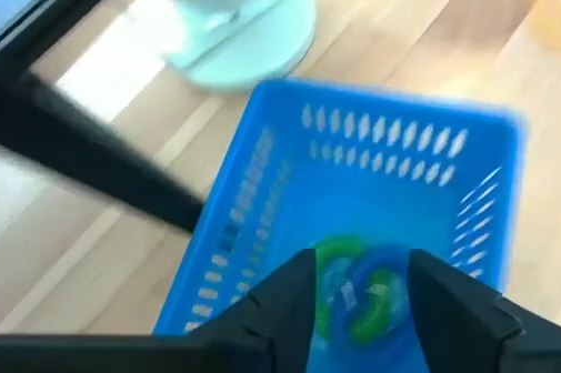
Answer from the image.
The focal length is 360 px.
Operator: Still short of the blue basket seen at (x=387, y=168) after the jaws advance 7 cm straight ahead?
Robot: Yes.
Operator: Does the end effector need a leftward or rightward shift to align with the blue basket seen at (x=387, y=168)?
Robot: Right.
